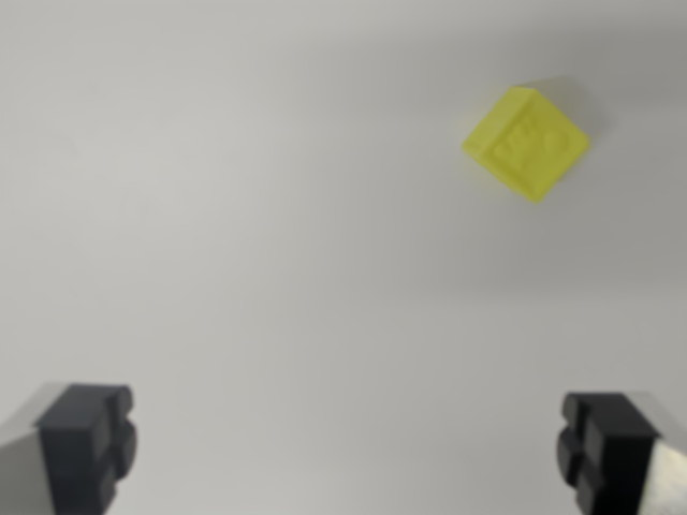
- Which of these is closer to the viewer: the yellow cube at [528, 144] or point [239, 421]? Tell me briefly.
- The yellow cube at [528, 144], by the look of it.
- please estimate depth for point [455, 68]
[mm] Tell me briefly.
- 389 millimetres.
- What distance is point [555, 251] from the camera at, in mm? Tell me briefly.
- Roughly 434 millimetres from the viewpoint.
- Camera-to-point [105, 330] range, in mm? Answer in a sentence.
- Point [105, 330] sits about 450 millimetres away.
